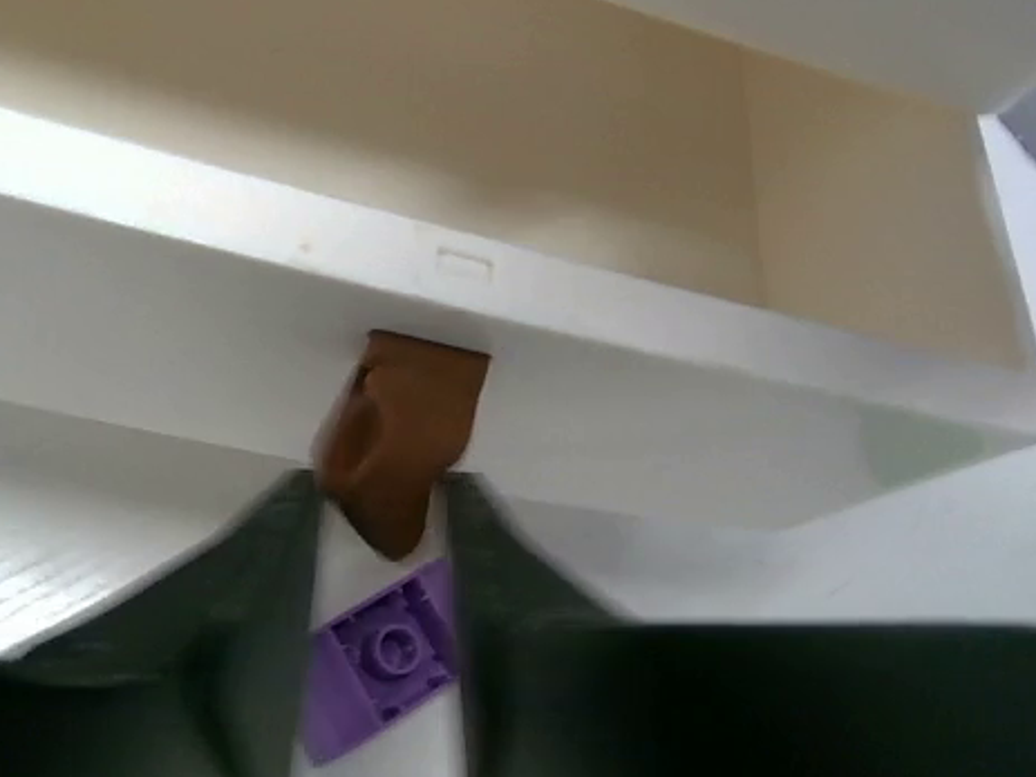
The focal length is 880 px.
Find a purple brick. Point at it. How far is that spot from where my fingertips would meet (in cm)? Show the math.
Where the fingertips would meet: at (381, 490), depth ≈ 14.9 cm
Purple brick: at (381, 657), depth ≈ 23.7 cm
Ahead = object depth - fingertip depth = 23.7 - 14.9 = 8.8 cm
Right of the fingertips ≈ -0.3 cm
Down from the fingertips ≈ 5.5 cm
Distance = √(ahead² + right² + down²) = √(8.8² + (-0.3)² + 5.5²) = 10.4 cm
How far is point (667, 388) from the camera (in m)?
0.149
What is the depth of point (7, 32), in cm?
19.4
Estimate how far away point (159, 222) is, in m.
0.118
